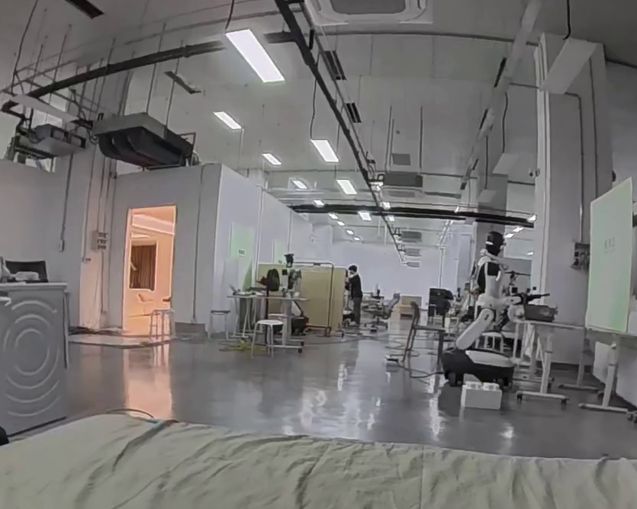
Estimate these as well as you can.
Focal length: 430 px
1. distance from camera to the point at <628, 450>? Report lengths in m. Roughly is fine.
2.1
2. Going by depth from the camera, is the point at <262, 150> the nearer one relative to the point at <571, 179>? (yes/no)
No.
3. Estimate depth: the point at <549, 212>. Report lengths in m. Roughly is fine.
5.5
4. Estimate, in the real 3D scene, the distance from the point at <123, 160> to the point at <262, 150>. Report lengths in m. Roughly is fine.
2.6
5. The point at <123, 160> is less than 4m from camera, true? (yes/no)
No.
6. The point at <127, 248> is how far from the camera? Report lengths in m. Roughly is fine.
7.4
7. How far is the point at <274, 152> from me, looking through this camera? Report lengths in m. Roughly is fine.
8.3
